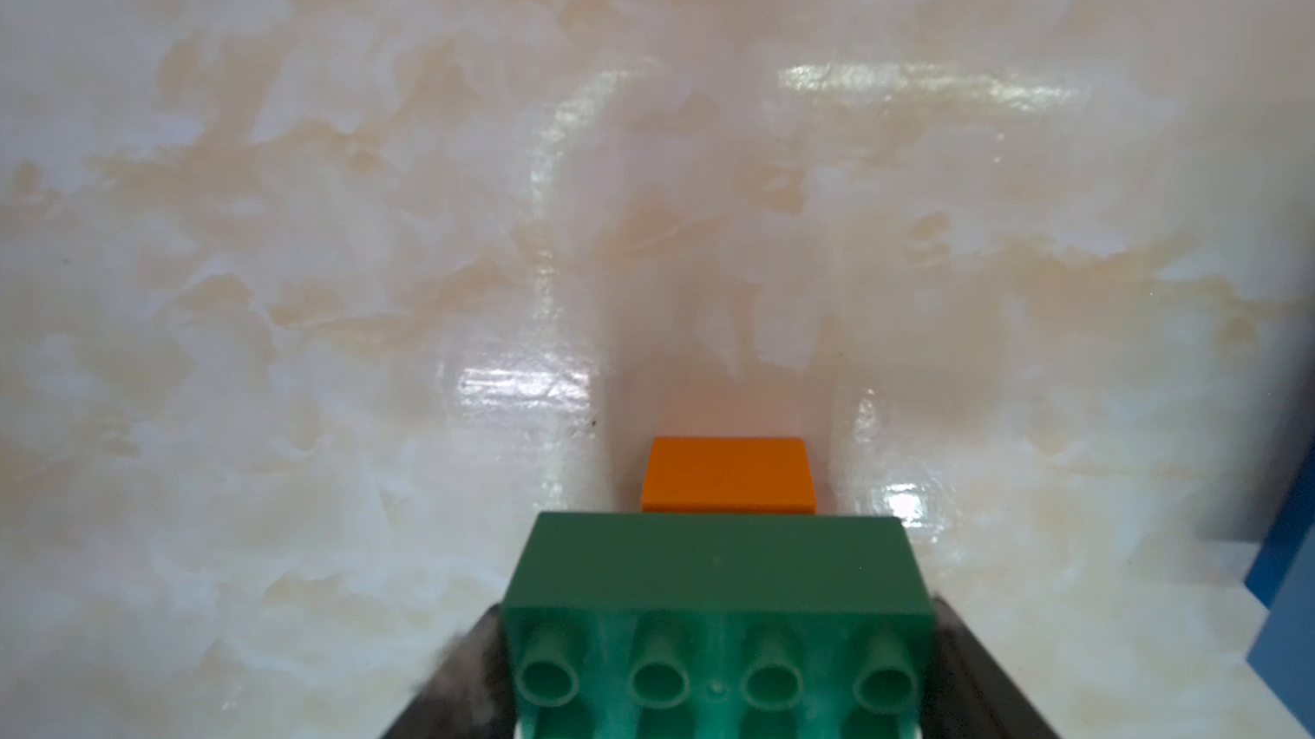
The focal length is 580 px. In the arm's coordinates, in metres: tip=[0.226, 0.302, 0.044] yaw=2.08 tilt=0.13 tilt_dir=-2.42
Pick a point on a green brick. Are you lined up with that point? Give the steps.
Green brick: at (645, 603)
Going straight down, the gripper lands at: (710, 643)
Gap right in the picture ~ -0.008 m
Gap up in the picture ~ 0.016 m
Picture right, in the arm's axes = (cos(yaw), sin(yaw)) = (cos(2.08), sin(2.08)) = (-0.487, 0.873)
Picture up, in the arm's axes = (-sin(yaw), cos(yaw)) = (-0.873, -0.487)
Move = gap right * picture right + gap up * picture up = -0.008 * (-0.487, 0.873) + 0.016 * (-0.873, -0.487) = (-0.010, -0.015) m
New position = tip + move = (0.226, 0.302) + (-0.010, -0.015) = (0.216, 0.287) m
Distance to move = sqrt((-0.010)**2 + (-0.015)**2) = 0.018 m
Lined up (within 0.02 m)? 0.018 < 0.02, so yes
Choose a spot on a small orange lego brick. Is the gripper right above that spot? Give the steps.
Small orange lego brick: at (749, 477)
Going straight down, the gripper lands at: (710, 643)
Gap right in the picture ~ 0.007 m
Gap up in the picture ~ 0.014 m
Picture right, in the arm's axes = (cos(yaw), sin(yaw)) = (cos(2.08), sin(2.08)) = (-0.487, 0.873)
Picture up, in the arm's axes = (-sin(yaw), cos(yaw)) = (-0.873, -0.487)
Move = gap right * picture right + gap up * picture up = 0.007 * (-0.487, 0.873) + 0.014 * (-0.873, -0.487) = (-0.016, -0.001) m
New position = tip + move = (0.226, 0.302) + (-0.016, -0.001) = (0.210, 0.301) m
Distance to move = sqrt((-0.016)**2 + (-0.001)**2) = 0.016 m
Lined up (within 0.02 m)? 0.016 < 0.02, so yes
